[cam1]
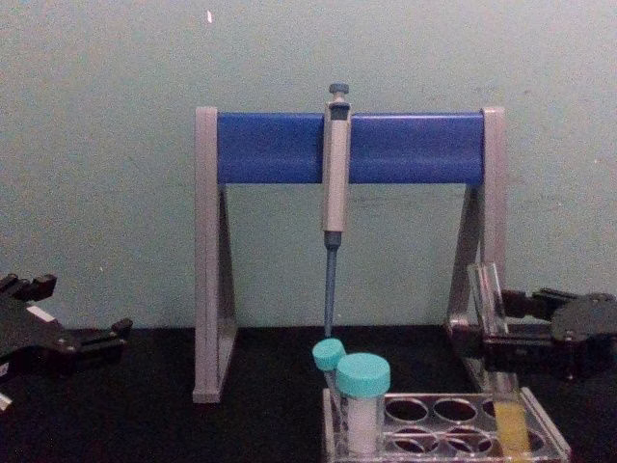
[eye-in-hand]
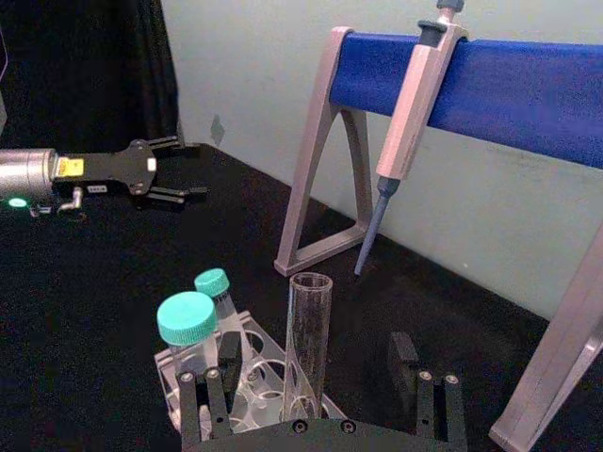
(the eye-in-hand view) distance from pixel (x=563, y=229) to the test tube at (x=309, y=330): 337 millimeters
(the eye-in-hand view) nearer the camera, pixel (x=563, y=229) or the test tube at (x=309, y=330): The test tube at (x=309, y=330)
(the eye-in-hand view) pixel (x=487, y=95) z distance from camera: 268 millimeters
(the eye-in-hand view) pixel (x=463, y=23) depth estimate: 380 millimeters
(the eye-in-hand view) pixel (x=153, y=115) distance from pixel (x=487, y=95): 893 millimeters
